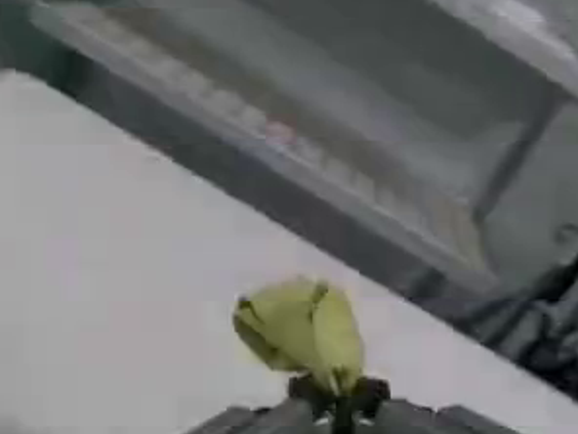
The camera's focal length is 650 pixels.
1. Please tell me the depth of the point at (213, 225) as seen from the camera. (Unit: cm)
59.2 cm from the camera.
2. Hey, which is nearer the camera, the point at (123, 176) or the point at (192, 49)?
The point at (123, 176) is nearer the lens.
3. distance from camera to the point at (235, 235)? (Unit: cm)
The point at (235, 235) sits about 59.8 cm away.
